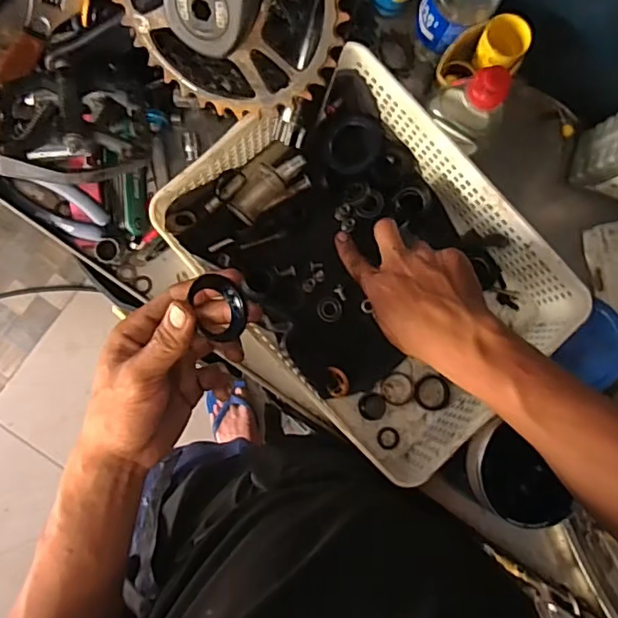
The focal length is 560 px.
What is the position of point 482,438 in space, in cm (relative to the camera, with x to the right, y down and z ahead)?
(14.7, 11.0, 47.3)

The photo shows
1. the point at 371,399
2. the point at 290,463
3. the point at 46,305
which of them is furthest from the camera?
the point at 46,305

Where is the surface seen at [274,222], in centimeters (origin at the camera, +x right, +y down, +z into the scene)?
(-3.4, -8.4, 54.1)

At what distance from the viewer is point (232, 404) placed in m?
1.338

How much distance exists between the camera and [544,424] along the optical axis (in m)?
0.394

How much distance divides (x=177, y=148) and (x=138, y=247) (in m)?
0.108

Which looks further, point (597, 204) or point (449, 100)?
point (597, 204)

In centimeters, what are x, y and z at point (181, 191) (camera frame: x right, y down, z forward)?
(-11.2, -10.3, 49.0)

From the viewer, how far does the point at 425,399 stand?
55.4 centimetres

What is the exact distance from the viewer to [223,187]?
52.5cm

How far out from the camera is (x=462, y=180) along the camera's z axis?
1.704 feet

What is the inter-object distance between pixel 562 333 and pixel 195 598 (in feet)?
1.201

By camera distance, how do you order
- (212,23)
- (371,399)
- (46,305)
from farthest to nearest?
(46,305)
(371,399)
(212,23)

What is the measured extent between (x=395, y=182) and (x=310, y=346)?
18.4cm

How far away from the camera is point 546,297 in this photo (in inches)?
21.54

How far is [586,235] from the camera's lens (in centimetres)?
59.3

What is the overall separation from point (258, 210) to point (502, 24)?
0.273 meters

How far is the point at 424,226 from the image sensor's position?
0.559 metres

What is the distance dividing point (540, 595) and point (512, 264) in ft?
1.206

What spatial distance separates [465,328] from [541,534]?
310 mm

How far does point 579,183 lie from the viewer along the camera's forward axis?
57.2 centimetres

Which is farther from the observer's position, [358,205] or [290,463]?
[358,205]

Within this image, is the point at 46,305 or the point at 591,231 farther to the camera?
the point at 46,305
